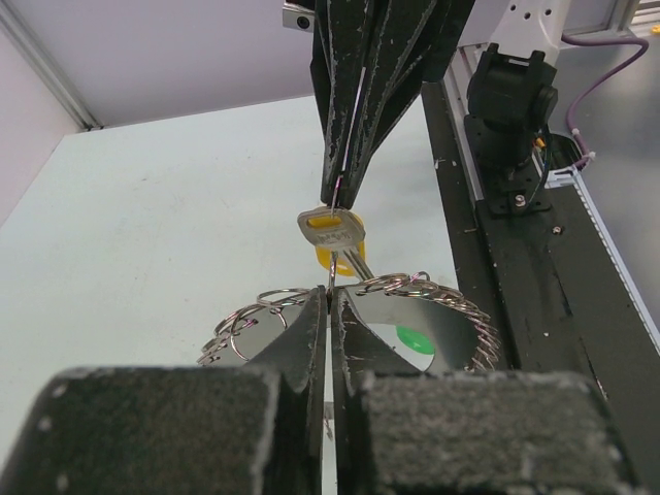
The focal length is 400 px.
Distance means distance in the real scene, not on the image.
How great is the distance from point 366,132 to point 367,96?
0.46 inches

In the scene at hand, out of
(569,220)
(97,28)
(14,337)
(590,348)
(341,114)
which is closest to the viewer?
(341,114)

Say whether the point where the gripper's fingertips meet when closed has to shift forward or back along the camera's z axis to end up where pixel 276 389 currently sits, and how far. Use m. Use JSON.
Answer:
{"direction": "back", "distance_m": 0.111}

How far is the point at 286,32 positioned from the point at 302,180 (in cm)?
30.9

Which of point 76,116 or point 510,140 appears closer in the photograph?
point 510,140

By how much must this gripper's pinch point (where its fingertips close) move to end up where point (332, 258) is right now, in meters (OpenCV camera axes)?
(0.002, -0.015, 0.013)

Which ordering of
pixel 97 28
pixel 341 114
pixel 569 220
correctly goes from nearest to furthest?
pixel 341 114 → pixel 569 220 → pixel 97 28

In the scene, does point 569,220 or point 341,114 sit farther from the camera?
point 569,220

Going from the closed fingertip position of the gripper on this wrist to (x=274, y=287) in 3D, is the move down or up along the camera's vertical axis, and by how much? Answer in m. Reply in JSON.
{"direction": "down", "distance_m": 0.026}

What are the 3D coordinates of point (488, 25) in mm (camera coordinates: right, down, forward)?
(270, -393, 695)

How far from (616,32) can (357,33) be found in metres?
0.77

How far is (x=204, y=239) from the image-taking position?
1.828 feet

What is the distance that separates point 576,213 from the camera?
0.46 m

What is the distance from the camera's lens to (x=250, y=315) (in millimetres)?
161

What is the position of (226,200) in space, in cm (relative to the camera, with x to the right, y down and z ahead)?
(-15.9, -7.4, 59.7)

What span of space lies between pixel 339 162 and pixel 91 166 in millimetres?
735

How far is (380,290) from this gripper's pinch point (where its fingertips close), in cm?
2.1

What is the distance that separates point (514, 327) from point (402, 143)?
0.32 metres

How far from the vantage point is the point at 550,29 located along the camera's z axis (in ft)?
1.26

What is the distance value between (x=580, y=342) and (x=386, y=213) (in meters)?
0.26

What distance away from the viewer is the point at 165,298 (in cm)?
50.8

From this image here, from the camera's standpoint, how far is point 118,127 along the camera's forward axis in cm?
78.5

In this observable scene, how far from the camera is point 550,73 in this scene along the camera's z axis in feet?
1.34

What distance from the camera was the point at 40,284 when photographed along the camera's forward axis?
56.5 centimetres

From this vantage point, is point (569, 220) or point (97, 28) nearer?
point (569, 220)

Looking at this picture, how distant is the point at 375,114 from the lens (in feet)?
0.45

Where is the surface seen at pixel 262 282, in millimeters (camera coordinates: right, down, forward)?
(-87, 38, 493)
